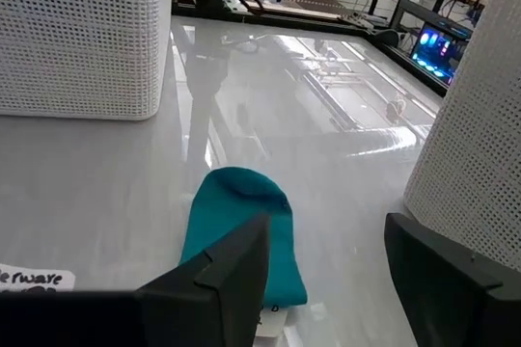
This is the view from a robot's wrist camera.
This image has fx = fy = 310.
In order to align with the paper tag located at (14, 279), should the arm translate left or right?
Left.

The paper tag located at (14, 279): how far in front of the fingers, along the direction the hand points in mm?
About 54 millimeters.

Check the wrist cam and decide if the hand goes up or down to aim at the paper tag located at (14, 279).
Down.

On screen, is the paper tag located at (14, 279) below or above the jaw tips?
Below.

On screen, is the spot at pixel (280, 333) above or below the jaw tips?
Below.

